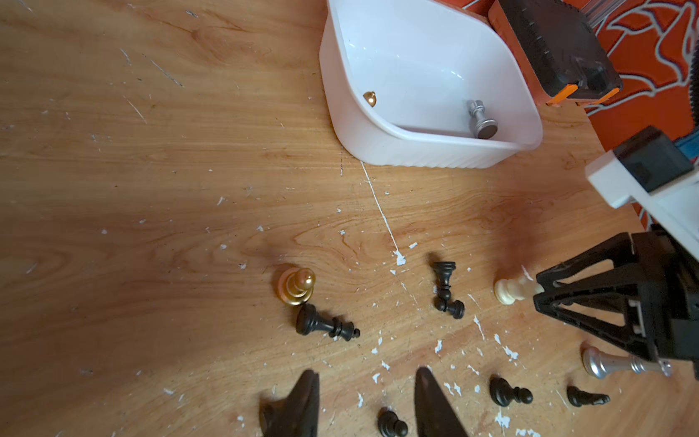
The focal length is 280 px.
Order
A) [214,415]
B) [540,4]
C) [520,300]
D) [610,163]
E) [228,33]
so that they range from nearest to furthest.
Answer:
1. [214,415]
2. [610,163]
3. [228,33]
4. [520,300]
5. [540,4]

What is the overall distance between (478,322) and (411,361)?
8.5 cm

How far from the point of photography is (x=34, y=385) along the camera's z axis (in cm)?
14.3

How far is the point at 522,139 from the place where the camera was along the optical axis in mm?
311

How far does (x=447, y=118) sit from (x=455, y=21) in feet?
0.323

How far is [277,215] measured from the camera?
219 mm

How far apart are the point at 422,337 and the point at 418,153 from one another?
0.150 metres

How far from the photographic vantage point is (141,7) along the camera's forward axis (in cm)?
23.3

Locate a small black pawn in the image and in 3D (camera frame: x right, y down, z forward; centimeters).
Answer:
(390, 424), at (2.9, 13.2, 19.0)

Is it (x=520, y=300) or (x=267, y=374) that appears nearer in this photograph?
(x=267, y=374)

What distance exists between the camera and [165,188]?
19.5cm

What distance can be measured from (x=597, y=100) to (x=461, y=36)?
1.304 feet

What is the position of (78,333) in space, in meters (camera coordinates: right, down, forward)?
(-0.141, 0.056, 0.155)

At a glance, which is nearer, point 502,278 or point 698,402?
point 502,278

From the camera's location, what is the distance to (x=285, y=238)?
215mm

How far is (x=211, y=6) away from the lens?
26.1 cm

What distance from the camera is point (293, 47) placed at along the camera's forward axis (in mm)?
284

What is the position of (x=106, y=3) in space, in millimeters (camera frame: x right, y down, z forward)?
(-181, -150, 223)
